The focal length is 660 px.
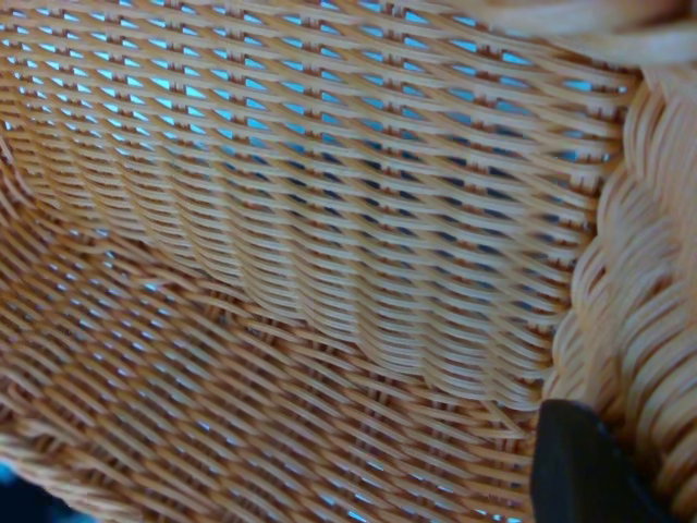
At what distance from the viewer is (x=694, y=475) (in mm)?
92

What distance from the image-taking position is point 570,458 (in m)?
0.10

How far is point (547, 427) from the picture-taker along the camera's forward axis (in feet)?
0.37

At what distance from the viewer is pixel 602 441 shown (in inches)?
4.18
